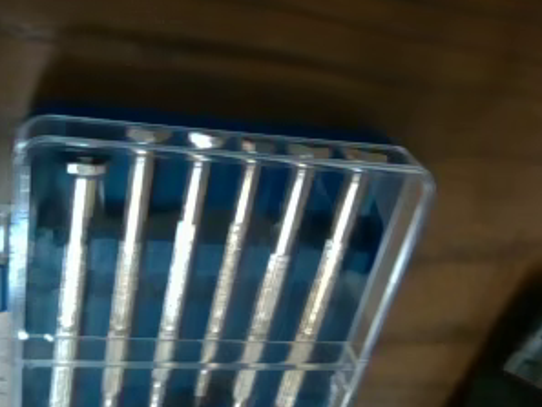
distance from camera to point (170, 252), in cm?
10.9 cm
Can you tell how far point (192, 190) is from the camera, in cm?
10.3 cm
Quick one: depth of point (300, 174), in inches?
4.2 in
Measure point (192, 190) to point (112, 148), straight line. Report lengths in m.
0.017 m
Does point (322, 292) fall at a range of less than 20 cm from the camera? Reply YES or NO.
YES
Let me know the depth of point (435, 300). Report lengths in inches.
5.7 in
